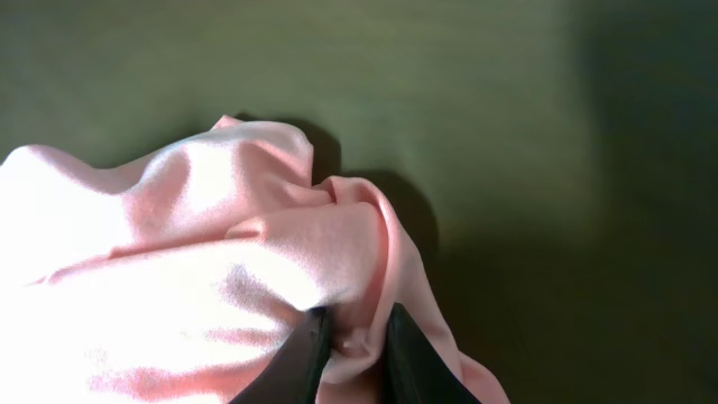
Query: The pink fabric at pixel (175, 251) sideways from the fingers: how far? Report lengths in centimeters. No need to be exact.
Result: left 5 centimeters
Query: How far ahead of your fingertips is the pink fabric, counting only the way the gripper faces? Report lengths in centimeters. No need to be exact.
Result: 1 centimeter
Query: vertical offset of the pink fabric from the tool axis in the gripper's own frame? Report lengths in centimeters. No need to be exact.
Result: up 2 centimeters
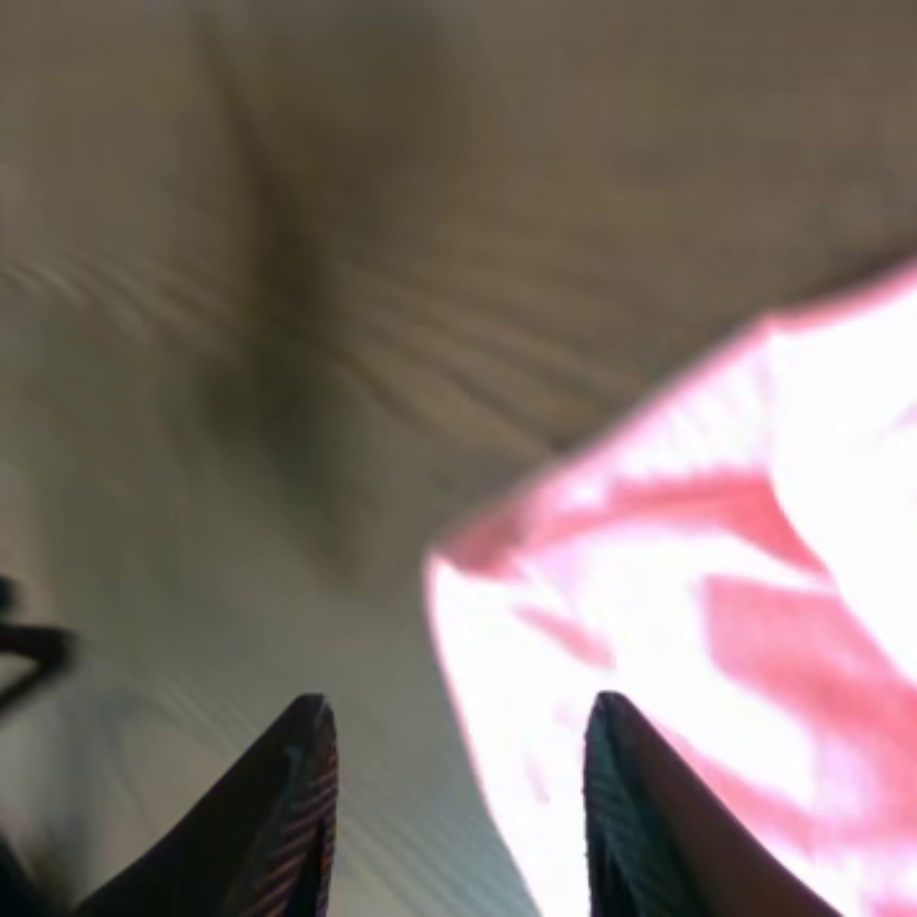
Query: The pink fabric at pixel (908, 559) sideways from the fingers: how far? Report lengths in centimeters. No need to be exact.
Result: right 11 centimeters
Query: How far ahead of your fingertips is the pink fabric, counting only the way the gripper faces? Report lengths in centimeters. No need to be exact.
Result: 10 centimeters
